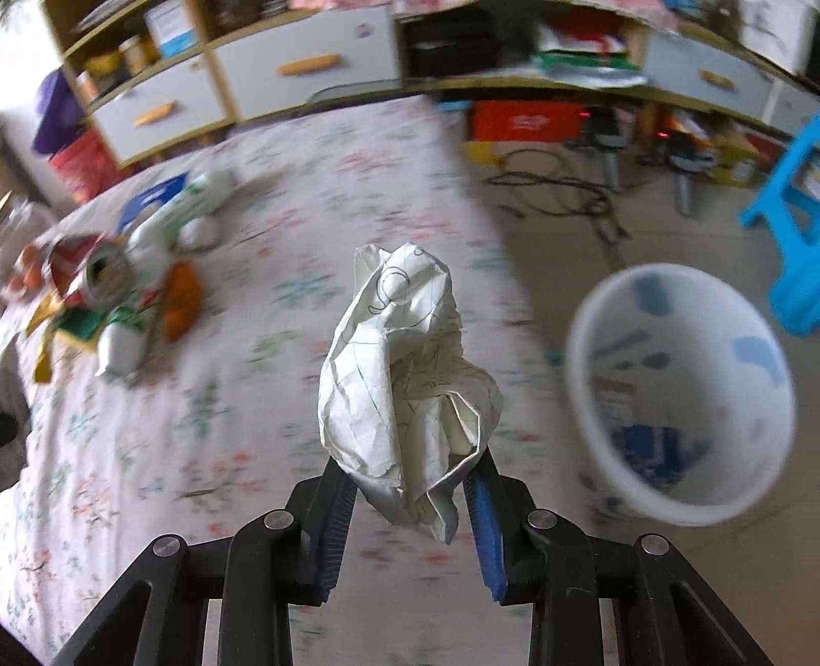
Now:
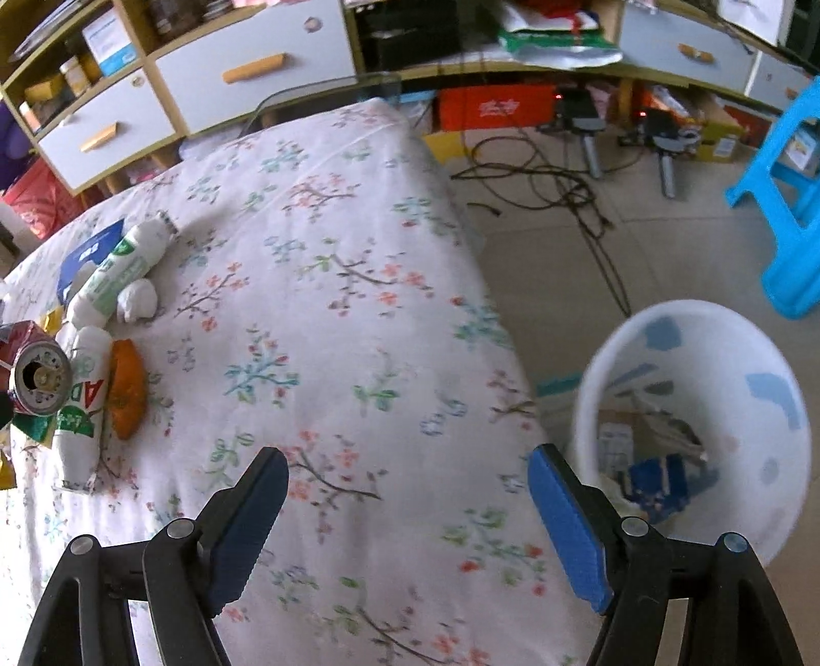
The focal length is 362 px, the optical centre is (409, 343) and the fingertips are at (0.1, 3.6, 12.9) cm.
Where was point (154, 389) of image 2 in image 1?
[206, 301]
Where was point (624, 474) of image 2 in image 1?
[621, 434]
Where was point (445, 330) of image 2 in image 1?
[467, 262]
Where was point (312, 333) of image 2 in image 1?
[355, 259]
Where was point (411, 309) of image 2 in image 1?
[440, 245]
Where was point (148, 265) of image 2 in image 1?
[212, 206]
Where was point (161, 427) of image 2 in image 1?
[208, 329]
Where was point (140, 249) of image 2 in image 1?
[208, 191]
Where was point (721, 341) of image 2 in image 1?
[708, 308]
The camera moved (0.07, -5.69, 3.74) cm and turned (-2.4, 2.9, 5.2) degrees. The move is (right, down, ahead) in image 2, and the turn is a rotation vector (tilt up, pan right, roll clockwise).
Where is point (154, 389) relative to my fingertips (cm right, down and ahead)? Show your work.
Same point in image 1: (206, 301)
Lens distortion: too large to triangulate
Depth ≈ 19.0 cm
Right of the camera ≈ -16.5 cm
Down from the camera ≈ 3.0 cm
From the fingertips = (right, down, depth) − fingertips = (-16.5, 3.0, 19.0) − (0.1, 3.6, 12.9) = (-16.6, -0.6, 6.1) cm
Between the fingers? no
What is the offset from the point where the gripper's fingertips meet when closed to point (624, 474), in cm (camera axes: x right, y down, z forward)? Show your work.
Same point in image 1: (621, 434)
Lens distortion: too large to triangulate
Depth ≈ 25.7 cm
Right of the camera ≈ 18.5 cm
Down from the camera ≈ 11.3 cm
From the fingertips = (right, down, depth) − fingertips = (18.5, 11.3, 25.7) − (0.1, 3.6, 12.9) = (18.4, 7.7, 12.8) cm
Between the fingers? no
